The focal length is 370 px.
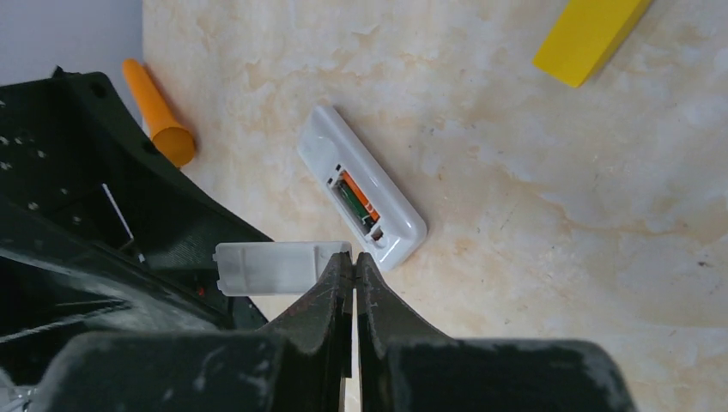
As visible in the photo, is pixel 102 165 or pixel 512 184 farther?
pixel 512 184

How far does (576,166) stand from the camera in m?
0.178

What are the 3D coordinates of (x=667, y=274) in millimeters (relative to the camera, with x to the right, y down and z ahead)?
(132, 29, 160)

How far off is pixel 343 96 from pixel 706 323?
242 mm

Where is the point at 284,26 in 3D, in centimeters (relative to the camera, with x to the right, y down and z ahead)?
(-6.8, -15.6, 31.6)

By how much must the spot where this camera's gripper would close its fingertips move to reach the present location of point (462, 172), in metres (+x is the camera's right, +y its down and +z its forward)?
(0.062, -0.042, 0.072)

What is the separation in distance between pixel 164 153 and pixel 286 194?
0.673 ft

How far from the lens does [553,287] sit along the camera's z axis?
0.194 metres

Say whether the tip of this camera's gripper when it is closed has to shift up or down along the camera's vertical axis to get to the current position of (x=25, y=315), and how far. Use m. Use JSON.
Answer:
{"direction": "down", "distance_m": 0.020}

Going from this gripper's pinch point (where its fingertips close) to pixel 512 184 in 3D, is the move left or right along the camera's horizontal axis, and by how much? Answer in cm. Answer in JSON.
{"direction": "right", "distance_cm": 8.5}

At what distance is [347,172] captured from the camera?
26.1 centimetres

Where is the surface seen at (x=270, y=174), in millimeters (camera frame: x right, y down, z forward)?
(-92, -33, 364)

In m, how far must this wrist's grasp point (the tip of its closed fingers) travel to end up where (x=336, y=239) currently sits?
0.164

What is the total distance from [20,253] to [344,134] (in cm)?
18.9

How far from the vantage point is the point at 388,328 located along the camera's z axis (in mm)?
76

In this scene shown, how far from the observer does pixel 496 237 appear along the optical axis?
212 mm

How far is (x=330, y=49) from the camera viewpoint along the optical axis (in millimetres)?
282

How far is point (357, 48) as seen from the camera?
264 millimetres

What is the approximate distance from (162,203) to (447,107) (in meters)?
0.162

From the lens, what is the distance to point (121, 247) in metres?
0.172

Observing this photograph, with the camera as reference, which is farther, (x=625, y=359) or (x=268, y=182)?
(x=268, y=182)

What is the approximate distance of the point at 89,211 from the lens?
0.164 metres

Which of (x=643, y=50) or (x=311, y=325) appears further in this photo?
(x=643, y=50)

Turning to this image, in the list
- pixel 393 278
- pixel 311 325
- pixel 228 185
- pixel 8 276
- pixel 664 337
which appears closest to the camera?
pixel 311 325

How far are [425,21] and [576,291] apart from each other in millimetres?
175

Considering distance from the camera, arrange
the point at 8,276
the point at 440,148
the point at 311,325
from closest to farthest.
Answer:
1. the point at 311,325
2. the point at 8,276
3. the point at 440,148

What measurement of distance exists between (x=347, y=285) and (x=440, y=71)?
16.2 cm
